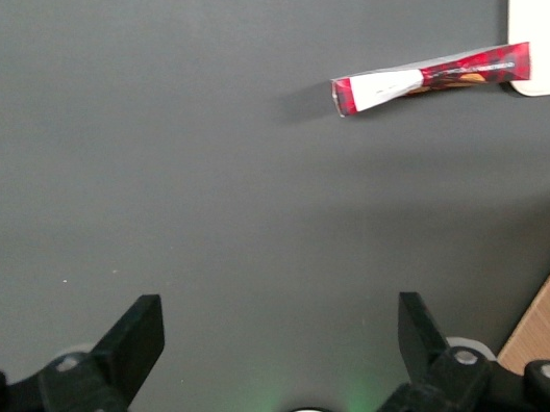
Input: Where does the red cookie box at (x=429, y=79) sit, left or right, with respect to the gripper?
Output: right
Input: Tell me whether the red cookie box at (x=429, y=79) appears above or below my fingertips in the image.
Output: above
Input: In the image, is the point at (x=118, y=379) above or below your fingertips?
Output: below
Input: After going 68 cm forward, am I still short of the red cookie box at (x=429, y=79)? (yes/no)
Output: no
